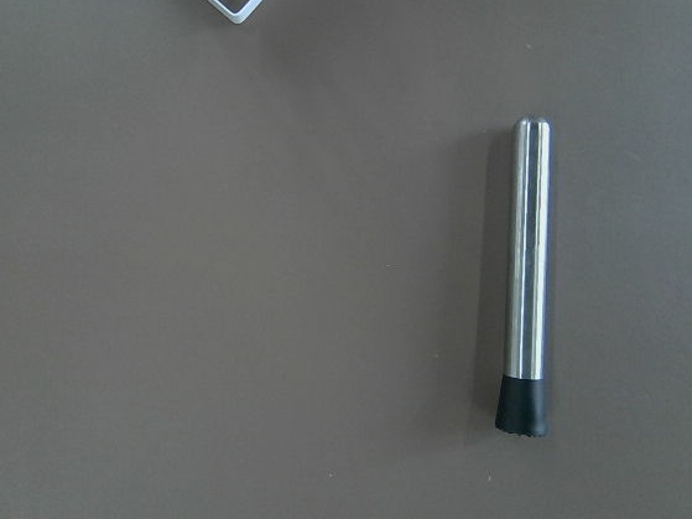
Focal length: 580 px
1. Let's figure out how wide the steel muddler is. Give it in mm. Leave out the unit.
25
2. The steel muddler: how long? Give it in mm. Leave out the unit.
210
